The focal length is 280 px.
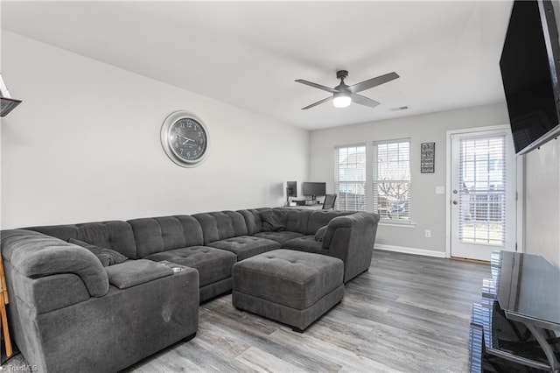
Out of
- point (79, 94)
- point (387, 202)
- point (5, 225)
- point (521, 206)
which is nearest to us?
point (5, 225)

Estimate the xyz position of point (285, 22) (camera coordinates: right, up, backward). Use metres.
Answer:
(0.04, 1.29, -2.18)

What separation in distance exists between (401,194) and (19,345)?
208 inches

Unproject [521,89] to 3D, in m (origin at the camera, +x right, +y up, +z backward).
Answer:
(1.55, 0.62, -1.79)

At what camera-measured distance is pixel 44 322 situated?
1.41 metres

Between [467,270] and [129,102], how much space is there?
16.2 ft

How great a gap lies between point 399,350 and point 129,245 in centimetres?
259

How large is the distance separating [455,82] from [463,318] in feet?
8.81

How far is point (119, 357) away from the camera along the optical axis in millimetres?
1684

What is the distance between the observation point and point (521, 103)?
182 cm

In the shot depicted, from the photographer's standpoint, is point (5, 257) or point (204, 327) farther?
point (204, 327)

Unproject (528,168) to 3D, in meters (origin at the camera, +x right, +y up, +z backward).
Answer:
(2.92, 0.21, -3.25)

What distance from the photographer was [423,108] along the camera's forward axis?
4543 mm

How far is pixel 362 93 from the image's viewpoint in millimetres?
3805

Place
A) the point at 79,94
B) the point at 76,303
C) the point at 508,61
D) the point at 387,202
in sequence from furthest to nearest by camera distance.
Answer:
the point at 387,202 > the point at 79,94 > the point at 508,61 > the point at 76,303

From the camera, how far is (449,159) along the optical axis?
466 cm

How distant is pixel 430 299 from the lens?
2914mm

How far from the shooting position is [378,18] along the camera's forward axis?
2.13 m

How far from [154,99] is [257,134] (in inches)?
75.9

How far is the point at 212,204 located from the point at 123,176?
131 centimetres

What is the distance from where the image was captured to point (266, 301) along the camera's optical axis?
2406mm

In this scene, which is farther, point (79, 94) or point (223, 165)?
point (223, 165)

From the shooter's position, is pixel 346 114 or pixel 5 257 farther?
pixel 346 114
